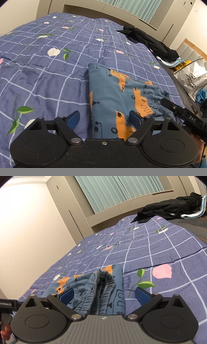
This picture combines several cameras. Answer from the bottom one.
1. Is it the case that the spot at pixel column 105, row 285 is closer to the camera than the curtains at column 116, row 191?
Yes
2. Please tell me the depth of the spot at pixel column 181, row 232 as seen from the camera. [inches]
In this image, the depth of the spot at pixel column 181, row 232 is roughly 8.0 inches.
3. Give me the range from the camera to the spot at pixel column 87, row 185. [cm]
From the viewpoint of this photo, the spot at pixel column 87, row 185 is 167.7 centimeters away.
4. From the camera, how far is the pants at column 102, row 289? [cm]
Measured from the camera, the pants at column 102, row 289 is 14.6 centimeters away.
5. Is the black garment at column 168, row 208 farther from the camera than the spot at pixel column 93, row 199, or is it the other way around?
Of the pair the black garment at column 168, row 208 and the spot at pixel column 93, row 199, the one farther out is the spot at pixel column 93, row 199.
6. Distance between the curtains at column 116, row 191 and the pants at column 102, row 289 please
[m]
The vector from the curtains at column 116, row 191 to the pants at column 102, row 289 has a length of 2.259 meters.
